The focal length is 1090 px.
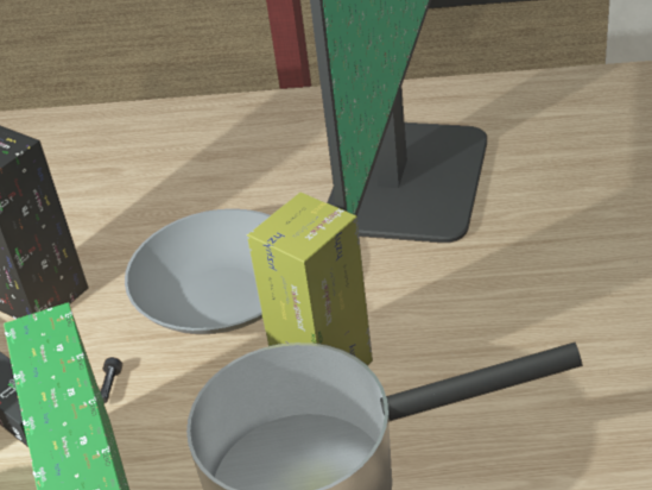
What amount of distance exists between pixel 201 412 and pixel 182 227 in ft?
1.052

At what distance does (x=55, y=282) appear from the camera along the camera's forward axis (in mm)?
1170

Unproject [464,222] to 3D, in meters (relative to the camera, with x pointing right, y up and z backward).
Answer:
(0.156, 0.025, -1.221)

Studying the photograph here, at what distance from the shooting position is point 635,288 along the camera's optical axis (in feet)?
3.699

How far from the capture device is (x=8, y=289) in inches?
45.51

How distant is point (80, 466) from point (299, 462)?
24.0 cm

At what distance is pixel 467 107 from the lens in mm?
1412

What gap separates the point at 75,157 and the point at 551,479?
30.01 inches

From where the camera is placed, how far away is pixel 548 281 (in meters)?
1.150

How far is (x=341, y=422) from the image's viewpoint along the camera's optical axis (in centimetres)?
102.9

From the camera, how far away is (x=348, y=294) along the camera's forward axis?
100.5 centimetres

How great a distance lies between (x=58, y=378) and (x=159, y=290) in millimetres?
299

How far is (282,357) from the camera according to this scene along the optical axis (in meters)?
0.994

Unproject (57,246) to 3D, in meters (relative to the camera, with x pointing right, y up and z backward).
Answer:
(-0.280, -0.002, -1.156)

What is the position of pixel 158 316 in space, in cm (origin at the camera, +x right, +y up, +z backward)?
(-17.3, -7.4, -114.2)

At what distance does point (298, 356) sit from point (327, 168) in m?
0.401

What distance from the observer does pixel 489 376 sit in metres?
0.911
